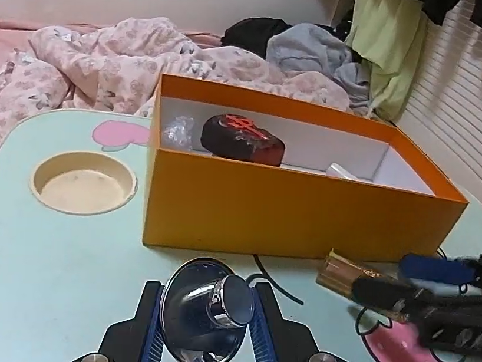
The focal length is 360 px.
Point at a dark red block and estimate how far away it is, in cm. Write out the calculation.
Position in the image: (243, 139)
Edges: (202, 130), (285, 147)
Size in pixels = √((285 − 202)² + (147 − 130)²) = 85 px
True size ≈ 6.2 cm
Distance from the camera = focal length × true size ÷ size in pixels = 360 × 6.2 ÷ 85 = 26.3 cm
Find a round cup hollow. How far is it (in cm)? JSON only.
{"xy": [83, 180], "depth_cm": 27.0}
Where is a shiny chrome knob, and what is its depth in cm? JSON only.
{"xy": [207, 316], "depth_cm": 10.4}
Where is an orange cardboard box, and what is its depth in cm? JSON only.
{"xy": [289, 207], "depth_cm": 20.6}
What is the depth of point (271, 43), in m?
1.282
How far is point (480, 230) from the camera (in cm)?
35.0
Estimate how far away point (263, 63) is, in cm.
123.7
